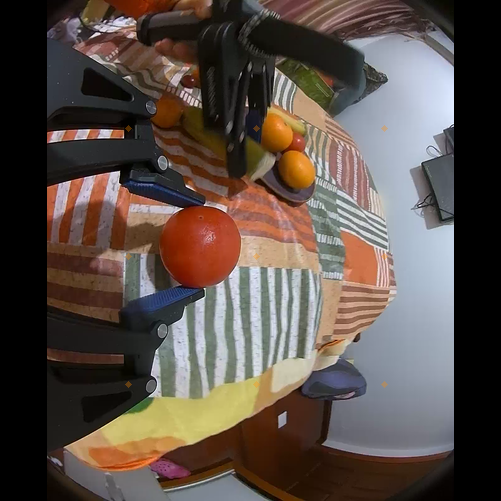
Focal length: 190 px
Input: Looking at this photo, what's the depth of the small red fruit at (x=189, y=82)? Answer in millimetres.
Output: 192 millimeters
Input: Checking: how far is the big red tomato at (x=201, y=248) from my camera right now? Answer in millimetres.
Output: 96 millimeters
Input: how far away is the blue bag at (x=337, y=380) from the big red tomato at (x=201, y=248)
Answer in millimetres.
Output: 1313 millimeters
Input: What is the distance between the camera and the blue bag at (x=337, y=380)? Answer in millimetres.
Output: 892 millimeters
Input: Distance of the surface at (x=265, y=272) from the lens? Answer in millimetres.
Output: 218 millimeters
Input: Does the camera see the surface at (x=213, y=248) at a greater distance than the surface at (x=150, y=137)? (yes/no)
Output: yes
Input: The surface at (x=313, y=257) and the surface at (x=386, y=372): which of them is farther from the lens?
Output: the surface at (x=386, y=372)
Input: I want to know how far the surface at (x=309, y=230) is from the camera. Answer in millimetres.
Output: 307 millimeters
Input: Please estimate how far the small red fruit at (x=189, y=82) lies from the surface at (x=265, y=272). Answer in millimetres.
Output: 281 millimeters
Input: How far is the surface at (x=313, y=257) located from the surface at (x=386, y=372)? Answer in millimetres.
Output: 1339 millimeters
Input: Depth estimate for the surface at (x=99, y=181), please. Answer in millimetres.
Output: 117 millimeters
